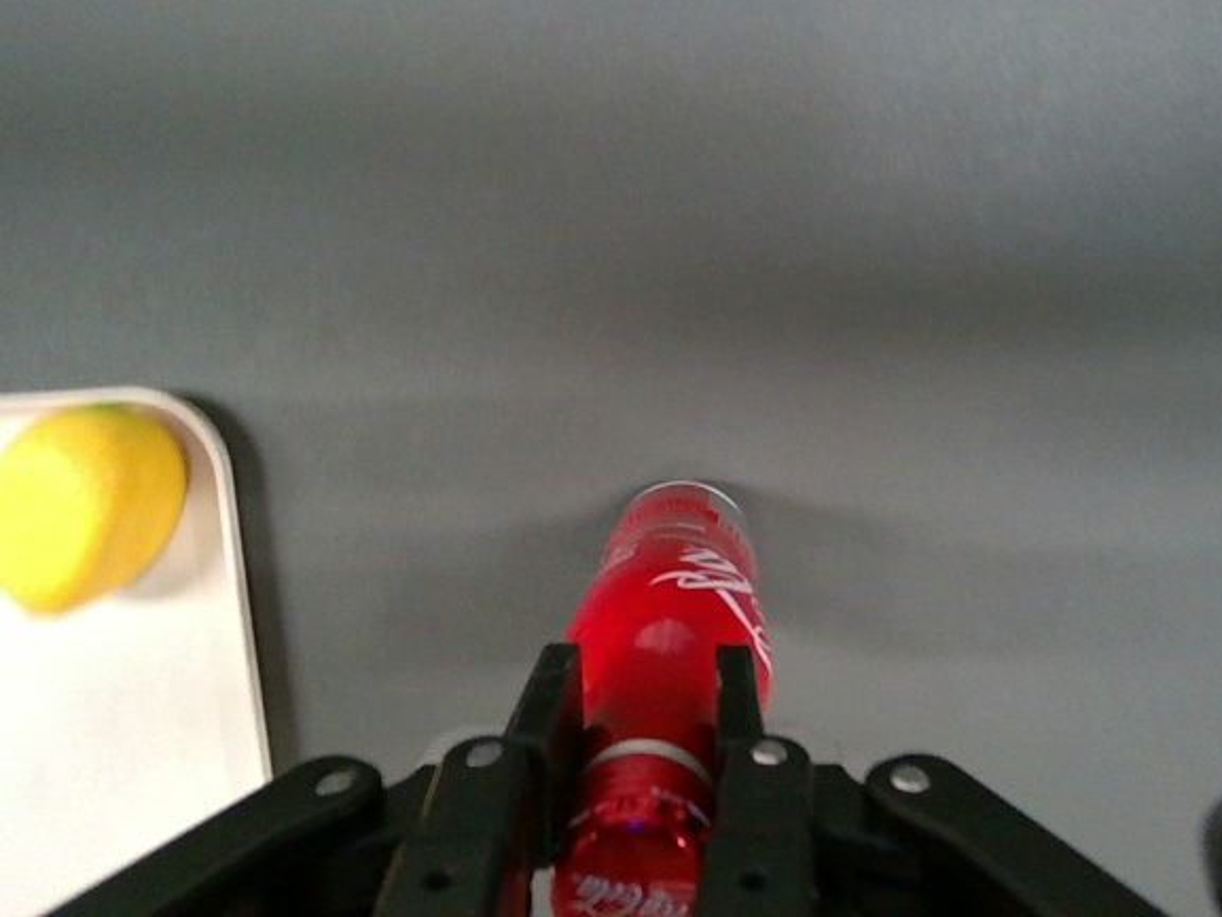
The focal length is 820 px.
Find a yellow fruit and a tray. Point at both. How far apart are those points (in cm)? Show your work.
Yellow fruit: pixel (96, 473), depth ≈ 26.8 cm
Tray: pixel (134, 735), depth ≈ 32.4 cm
Difference across the image ≈ 11.3 cm
Depth difference = 32.4 - 26.8 = 5.6 cm
Distance = √(difference across the image² + depth difference²) = √(11.3² + 5.6²) = 12.6 cm
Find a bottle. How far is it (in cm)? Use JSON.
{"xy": [670, 598], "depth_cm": 17.9}
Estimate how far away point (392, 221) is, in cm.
30.2
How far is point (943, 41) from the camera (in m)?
0.29
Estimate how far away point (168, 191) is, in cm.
30.2
